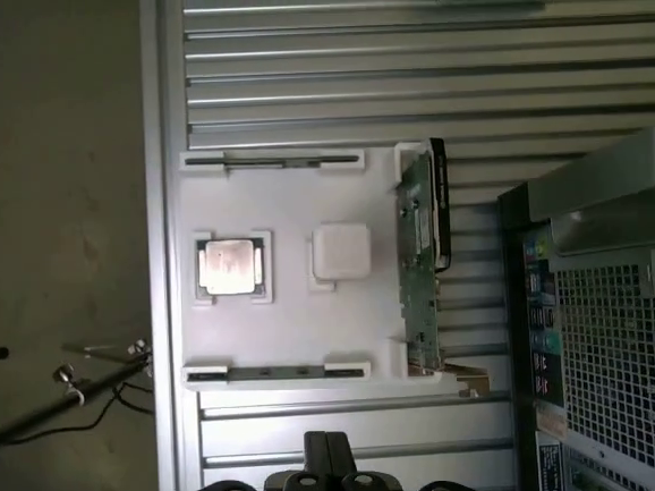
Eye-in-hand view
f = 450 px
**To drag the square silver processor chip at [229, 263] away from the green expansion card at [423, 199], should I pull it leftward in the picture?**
yes

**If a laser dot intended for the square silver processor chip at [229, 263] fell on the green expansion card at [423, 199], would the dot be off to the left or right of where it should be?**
right

